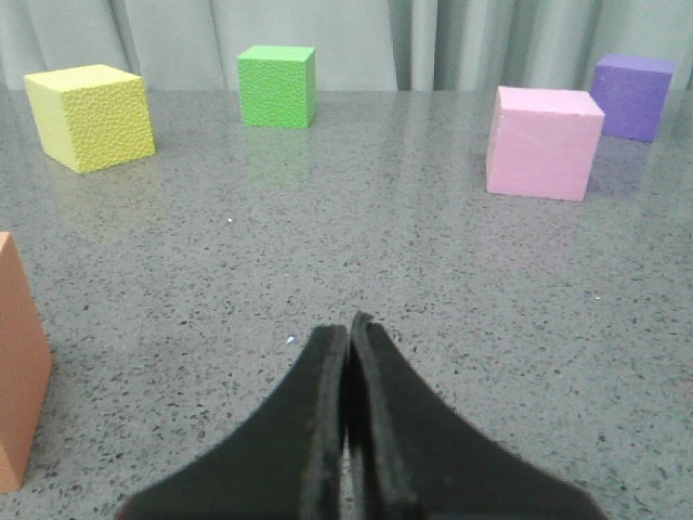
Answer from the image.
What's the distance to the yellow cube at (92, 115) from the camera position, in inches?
14.8 in or so.
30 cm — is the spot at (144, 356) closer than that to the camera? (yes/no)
Yes
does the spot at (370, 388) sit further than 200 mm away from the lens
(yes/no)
No
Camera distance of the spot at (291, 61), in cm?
45.8 cm, roughly.
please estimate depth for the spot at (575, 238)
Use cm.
I'd estimate 31.4 cm.
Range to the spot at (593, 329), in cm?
24.1 cm from the camera.
